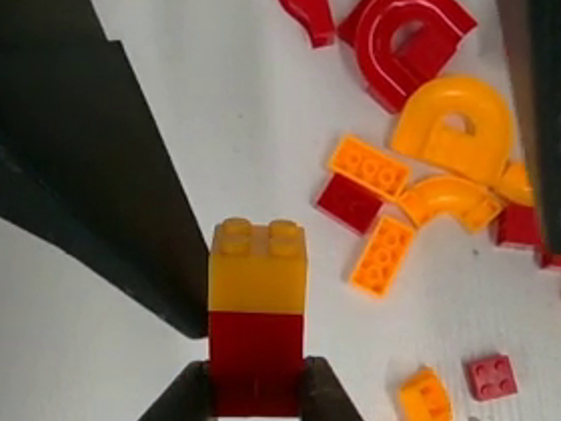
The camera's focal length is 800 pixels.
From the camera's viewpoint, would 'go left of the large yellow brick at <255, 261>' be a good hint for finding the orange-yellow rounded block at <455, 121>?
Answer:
No.
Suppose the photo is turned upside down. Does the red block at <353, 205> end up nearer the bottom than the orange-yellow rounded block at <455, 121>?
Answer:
No.
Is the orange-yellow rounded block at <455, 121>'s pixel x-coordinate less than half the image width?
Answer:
No.
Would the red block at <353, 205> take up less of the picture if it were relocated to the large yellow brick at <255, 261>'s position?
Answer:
No.
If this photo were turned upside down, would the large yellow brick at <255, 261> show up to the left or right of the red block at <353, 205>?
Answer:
Right.
